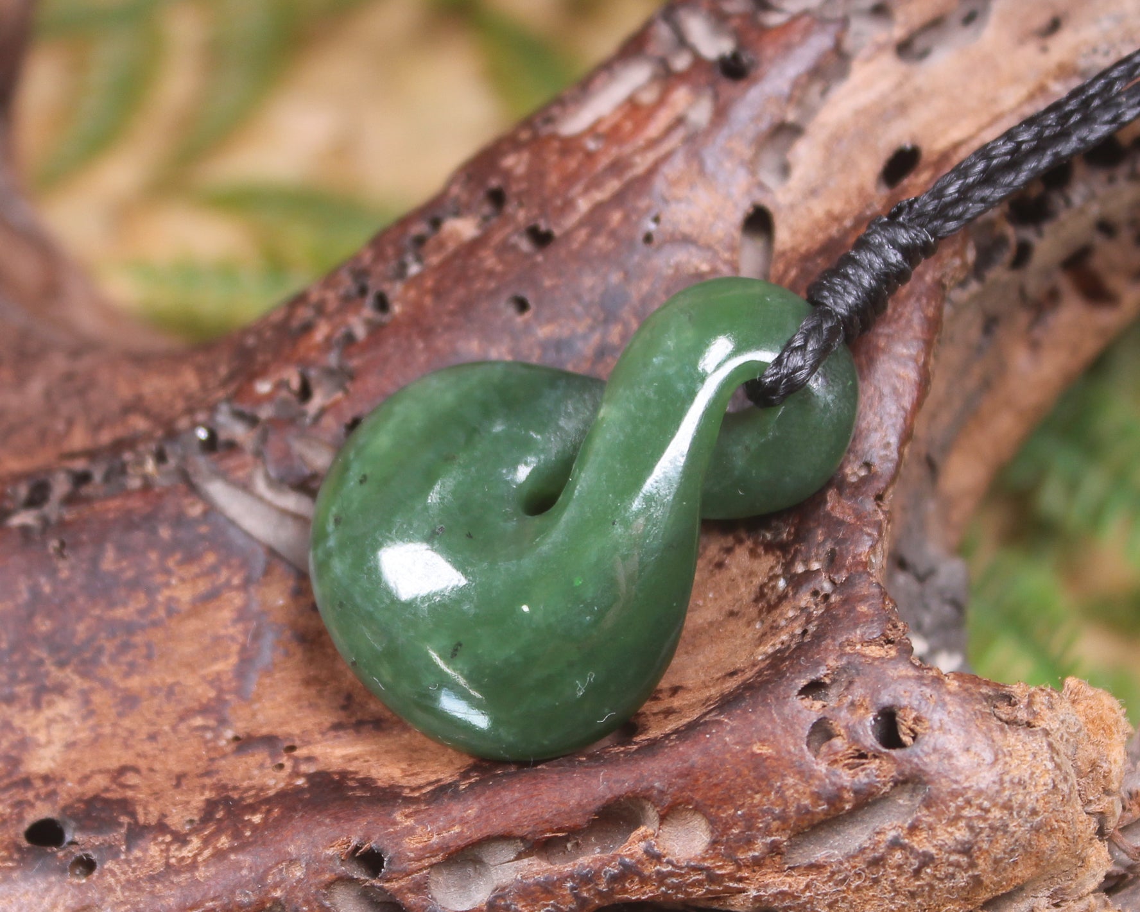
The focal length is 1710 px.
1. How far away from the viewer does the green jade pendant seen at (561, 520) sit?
It's roughly 0.107 m from the lens.
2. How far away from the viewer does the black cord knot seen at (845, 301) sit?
It's roughly 0.109 m from the lens.
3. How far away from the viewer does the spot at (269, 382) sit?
It's roughly 0.128 m from the lens.
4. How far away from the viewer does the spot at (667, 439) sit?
It's roughly 0.105 m from the lens.
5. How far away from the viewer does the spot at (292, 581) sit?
It's roughly 0.121 m from the lens.
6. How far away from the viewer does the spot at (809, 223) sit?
It's roughly 0.123 m from the lens.
